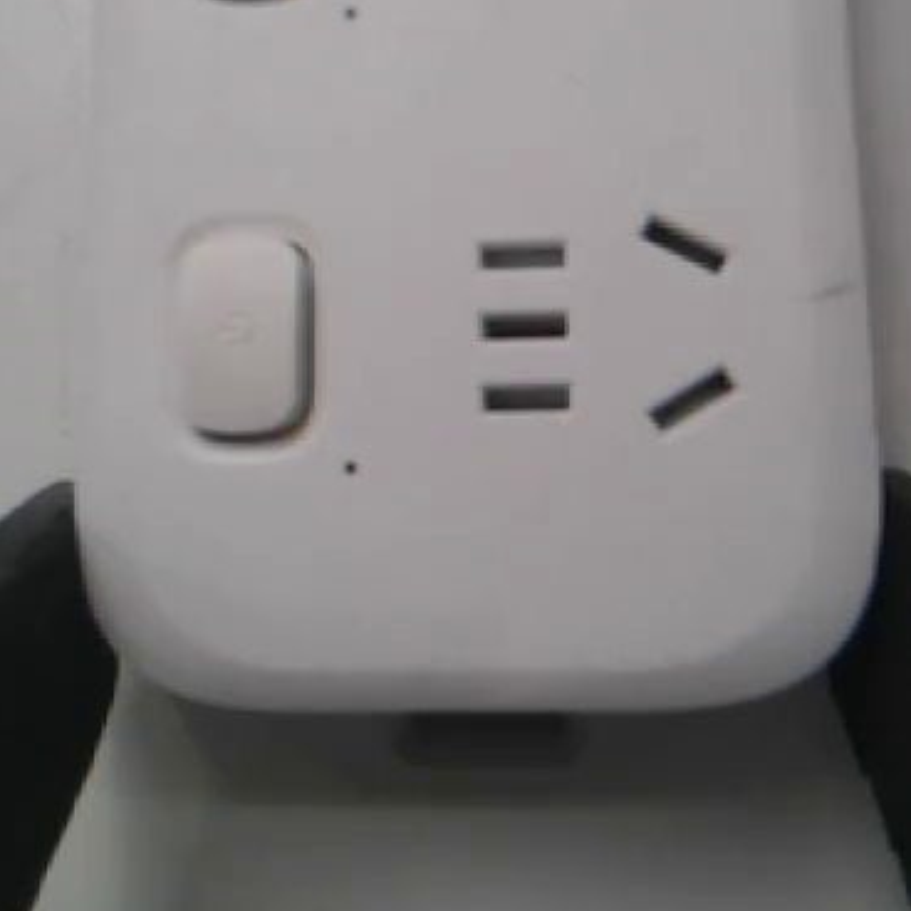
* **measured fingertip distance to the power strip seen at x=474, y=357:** 36 millimetres
